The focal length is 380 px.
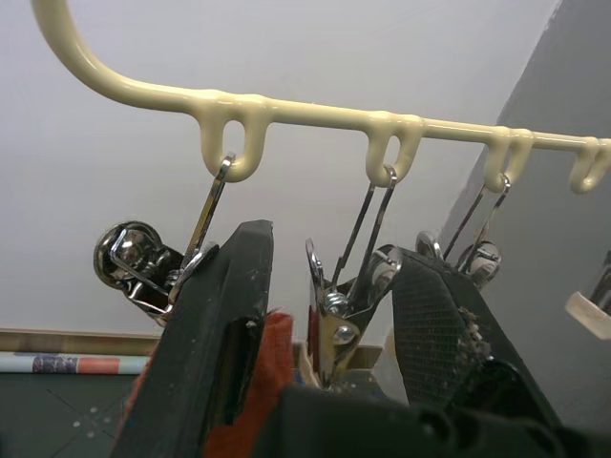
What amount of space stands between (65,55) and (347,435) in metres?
0.118

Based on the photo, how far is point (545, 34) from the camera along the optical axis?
685mm

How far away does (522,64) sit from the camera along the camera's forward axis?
728 millimetres

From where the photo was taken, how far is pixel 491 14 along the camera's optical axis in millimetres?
673

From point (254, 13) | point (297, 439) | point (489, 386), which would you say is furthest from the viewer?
point (254, 13)

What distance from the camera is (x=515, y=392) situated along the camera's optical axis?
0.061 metres

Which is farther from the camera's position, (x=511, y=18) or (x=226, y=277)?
(x=511, y=18)

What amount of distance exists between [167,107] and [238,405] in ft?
0.266

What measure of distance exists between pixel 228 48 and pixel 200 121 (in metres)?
0.579

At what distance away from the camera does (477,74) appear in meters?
0.722

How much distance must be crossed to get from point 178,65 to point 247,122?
578mm

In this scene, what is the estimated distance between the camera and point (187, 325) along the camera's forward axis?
6.2cm

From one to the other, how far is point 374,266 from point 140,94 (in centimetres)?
8.7

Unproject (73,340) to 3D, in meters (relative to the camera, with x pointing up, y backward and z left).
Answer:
(-0.237, -0.789, 0.501)

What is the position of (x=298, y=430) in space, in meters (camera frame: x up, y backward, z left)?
(-0.023, -0.042, 0.001)

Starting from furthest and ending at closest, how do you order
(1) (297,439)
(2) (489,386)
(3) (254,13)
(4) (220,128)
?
(3) (254,13) > (4) (220,128) > (2) (489,386) > (1) (297,439)

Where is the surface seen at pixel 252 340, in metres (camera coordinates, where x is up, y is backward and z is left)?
(-0.018, -0.062, 0.009)

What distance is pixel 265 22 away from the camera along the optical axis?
0.604 metres

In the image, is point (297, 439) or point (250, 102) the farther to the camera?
point (250, 102)

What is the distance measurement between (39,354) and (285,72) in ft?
2.475

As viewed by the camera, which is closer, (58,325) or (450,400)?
(450,400)

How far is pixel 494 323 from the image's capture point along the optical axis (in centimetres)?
6.8

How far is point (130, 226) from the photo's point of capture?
106 mm
